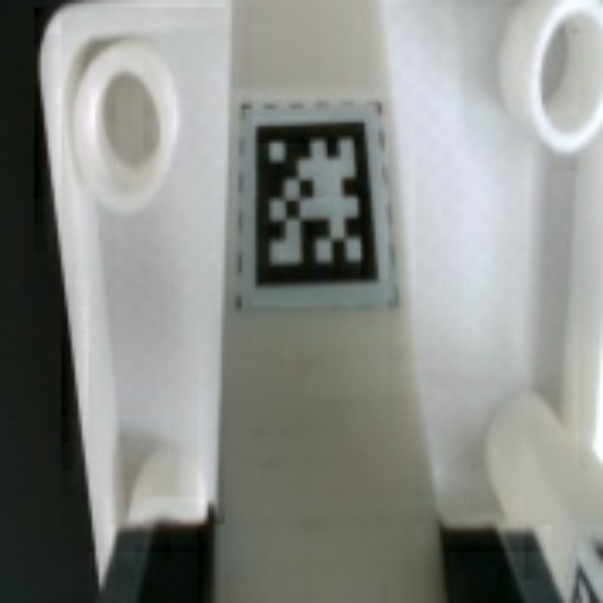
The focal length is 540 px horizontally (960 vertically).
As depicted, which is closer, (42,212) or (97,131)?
(97,131)

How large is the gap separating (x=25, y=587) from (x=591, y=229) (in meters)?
0.269

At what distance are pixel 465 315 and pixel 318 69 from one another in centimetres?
16.5

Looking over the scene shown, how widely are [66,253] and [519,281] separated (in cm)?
18.9

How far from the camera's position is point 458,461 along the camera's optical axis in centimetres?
25.7

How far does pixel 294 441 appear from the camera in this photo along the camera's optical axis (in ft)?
0.255

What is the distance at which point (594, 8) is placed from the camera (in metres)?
0.198

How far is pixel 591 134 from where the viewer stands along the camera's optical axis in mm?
206

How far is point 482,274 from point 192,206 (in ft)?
0.415

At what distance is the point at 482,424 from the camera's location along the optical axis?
0.254 metres

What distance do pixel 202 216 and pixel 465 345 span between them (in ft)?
0.397

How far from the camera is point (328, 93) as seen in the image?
0.307 ft

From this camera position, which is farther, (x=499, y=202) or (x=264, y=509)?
(x=499, y=202)

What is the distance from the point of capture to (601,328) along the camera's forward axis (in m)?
0.230

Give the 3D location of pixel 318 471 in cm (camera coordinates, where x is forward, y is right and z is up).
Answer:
(7.7, 0.2, -1.4)

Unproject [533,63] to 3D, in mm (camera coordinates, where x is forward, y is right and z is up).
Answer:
(203, 86, 50)

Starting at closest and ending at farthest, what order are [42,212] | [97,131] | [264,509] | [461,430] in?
[264,509], [97,131], [42,212], [461,430]

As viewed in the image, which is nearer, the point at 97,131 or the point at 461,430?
the point at 97,131

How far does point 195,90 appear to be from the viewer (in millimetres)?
210

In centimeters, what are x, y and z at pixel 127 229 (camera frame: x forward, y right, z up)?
(21.9, -7.1, 1.7)

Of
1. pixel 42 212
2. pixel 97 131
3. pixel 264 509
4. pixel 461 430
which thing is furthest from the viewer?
pixel 461 430

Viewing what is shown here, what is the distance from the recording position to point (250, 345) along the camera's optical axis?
0.081 metres
